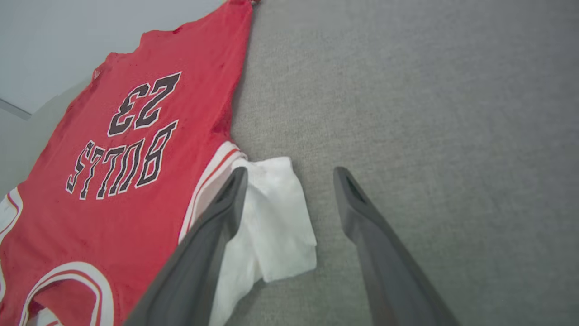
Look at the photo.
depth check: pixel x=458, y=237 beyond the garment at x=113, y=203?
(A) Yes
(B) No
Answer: (B) No
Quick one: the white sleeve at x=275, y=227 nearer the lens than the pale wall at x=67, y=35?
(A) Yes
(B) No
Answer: (A) Yes
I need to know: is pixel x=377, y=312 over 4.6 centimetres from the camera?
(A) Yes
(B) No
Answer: (A) Yes
